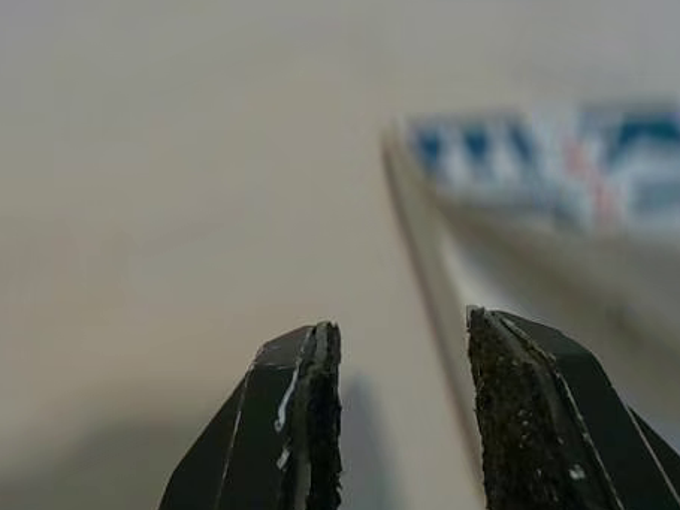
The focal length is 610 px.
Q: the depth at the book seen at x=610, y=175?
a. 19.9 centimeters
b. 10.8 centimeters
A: a. 19.9 centimeters
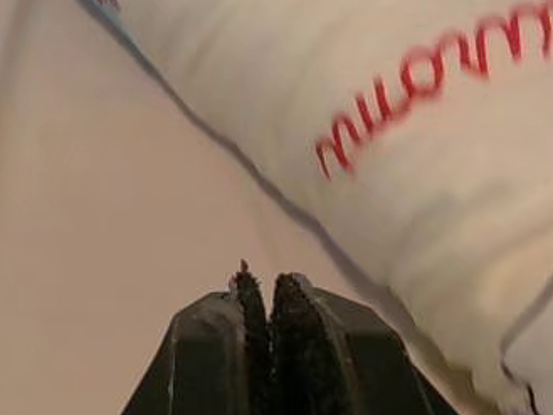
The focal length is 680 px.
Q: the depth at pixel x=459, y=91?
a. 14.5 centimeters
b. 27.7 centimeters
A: b. 27.7 centimeters
